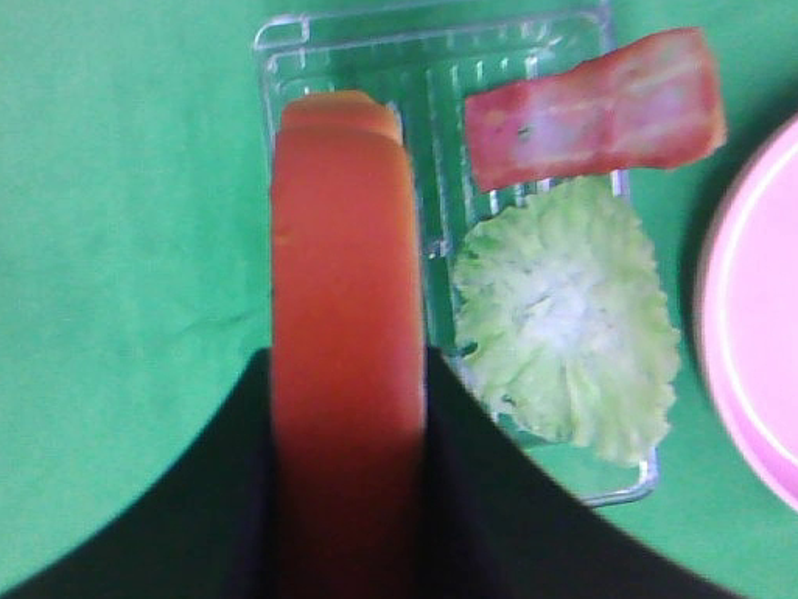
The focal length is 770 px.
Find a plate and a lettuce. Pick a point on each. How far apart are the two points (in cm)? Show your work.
Plate: pixel (770, 274), depth ≈ 33.3 cm
Lettuce: pixel (567, 335), depth ≈ 33.1 cm
Gap in the image plane ≈ 9.1 cm
Depth gap = 33.3 - 33.1 = 0.2 cm
Distance = √(gap in the image plane² + depth gap²) = √(9.1² + 0.2²) = 9.1 cm
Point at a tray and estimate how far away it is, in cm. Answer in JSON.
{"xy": [417, 56], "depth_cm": 32.8}
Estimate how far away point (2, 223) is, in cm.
32.6
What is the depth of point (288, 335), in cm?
8.7
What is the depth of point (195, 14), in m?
0.324
